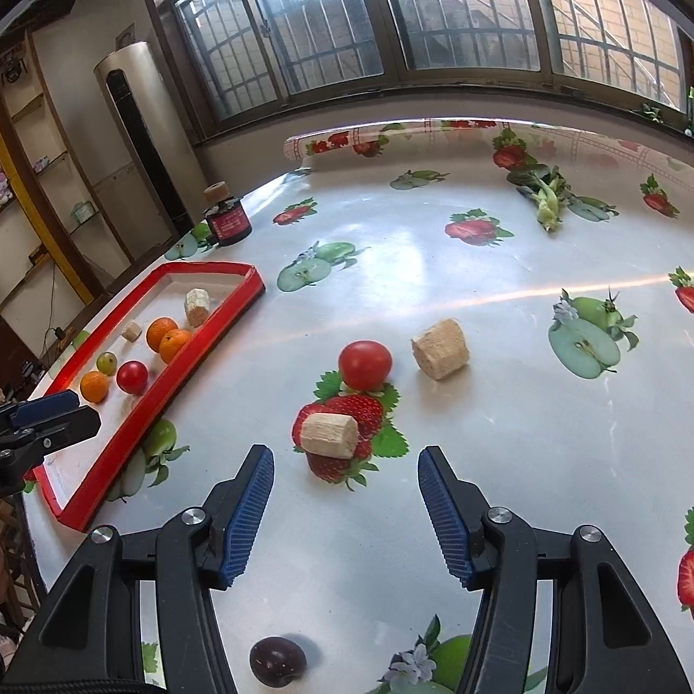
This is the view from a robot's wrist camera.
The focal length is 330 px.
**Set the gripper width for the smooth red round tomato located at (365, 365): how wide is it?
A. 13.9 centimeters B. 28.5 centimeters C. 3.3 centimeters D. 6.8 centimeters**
C

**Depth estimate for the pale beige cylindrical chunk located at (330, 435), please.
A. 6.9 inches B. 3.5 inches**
A

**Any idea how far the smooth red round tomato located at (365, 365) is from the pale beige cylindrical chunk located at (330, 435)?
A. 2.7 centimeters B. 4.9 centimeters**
B

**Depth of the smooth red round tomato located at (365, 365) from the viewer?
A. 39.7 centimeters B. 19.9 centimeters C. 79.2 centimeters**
B

